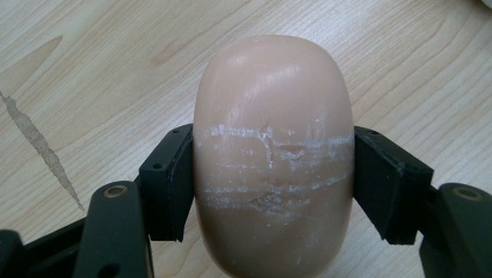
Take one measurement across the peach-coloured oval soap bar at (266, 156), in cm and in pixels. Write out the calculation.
True span ~ 5.3 cm
Edge pixels: (194, 156), (353, 156)
Apparent span = 353 - 194 = 159 px
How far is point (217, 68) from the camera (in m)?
0.084
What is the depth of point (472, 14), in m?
0.148
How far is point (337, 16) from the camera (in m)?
0.152
